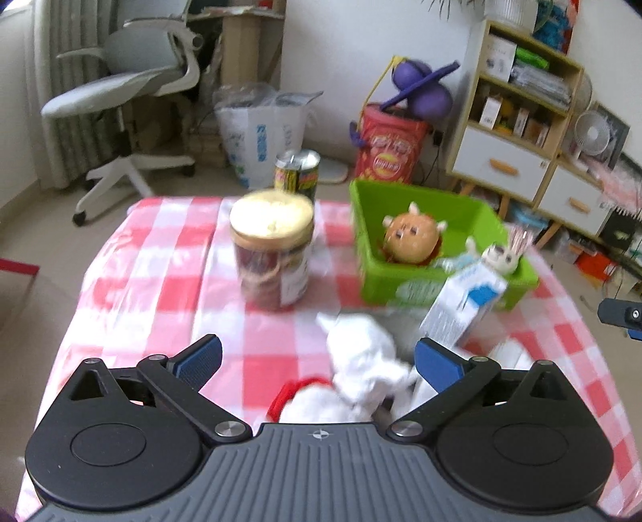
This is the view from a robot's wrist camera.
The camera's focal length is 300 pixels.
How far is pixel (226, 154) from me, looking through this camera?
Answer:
~117.8cm
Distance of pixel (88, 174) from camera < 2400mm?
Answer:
yes
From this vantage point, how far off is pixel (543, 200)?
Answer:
~89.9cm
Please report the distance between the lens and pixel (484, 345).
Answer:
~31.8cm
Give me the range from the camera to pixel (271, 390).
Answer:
~26.2cm
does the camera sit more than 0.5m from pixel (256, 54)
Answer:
yes
